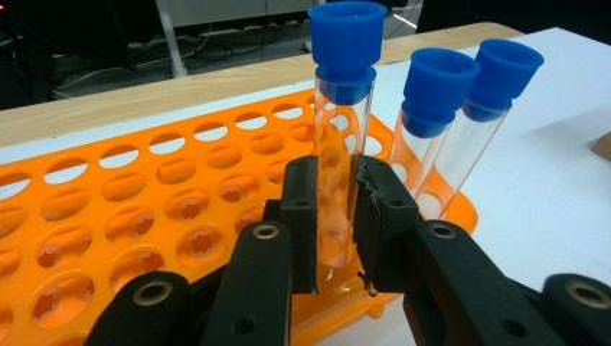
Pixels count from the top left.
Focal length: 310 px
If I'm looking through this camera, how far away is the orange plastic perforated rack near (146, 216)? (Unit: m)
0.128
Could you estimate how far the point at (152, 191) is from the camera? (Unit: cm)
13.5
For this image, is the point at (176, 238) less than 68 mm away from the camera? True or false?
False
